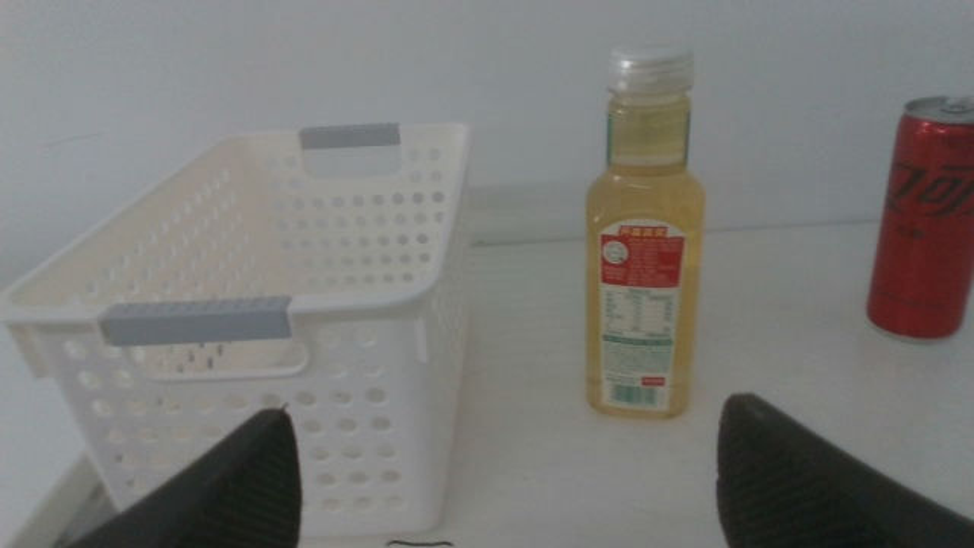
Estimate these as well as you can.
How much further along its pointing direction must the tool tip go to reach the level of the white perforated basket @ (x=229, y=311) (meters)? 0.134 meters.
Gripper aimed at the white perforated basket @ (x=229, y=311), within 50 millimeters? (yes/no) No.
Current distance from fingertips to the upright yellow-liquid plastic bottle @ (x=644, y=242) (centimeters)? 23.8 centimeters.
